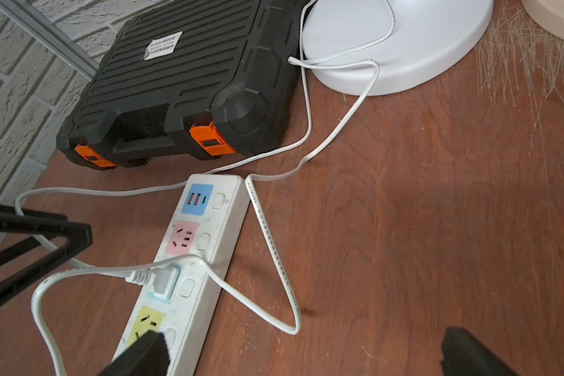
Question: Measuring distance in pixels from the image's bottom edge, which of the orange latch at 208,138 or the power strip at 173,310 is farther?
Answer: the orange latch

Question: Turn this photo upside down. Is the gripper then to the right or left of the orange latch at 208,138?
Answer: left

